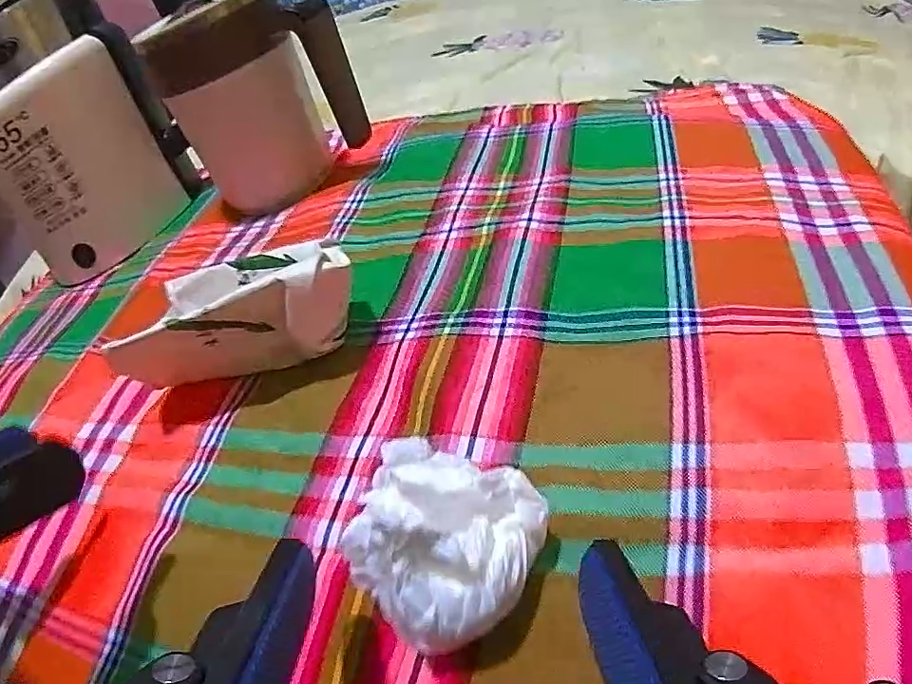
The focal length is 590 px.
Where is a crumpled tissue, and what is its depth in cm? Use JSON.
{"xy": [448, 544], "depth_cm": 11.5}
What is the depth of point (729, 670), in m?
0.073
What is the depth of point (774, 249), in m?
0.188
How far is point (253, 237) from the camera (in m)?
0.308
